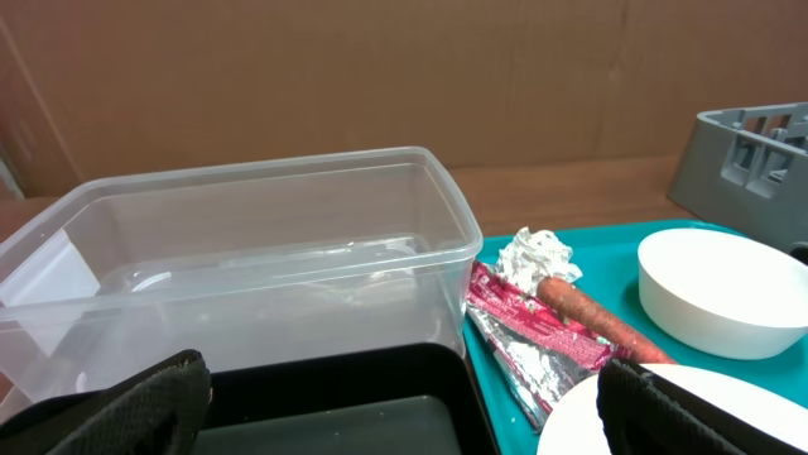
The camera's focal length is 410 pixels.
Input: Which way, and how far, should the hand shift sideways to be centered on the teal tray seen at column 604, row 245, in millimeters? Positive means right.
Output: 207
Input: How much more forward travel do the fingers need to be level with the teal tray seen at column 604, row 245, in millimeters?
Output: 305
